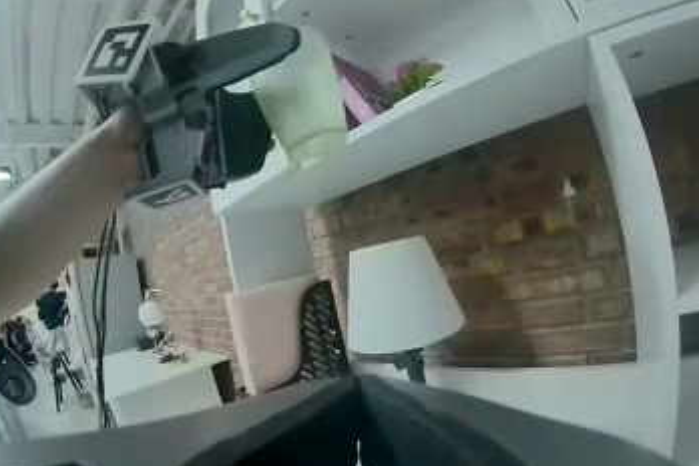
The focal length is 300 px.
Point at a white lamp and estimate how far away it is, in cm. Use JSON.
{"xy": [404, 294], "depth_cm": 45.8}
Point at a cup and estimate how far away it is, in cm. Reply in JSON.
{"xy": [302, 101], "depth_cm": 23.2}
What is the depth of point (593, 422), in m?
0.379
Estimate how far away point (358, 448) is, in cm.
9.9
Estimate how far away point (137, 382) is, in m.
1.114
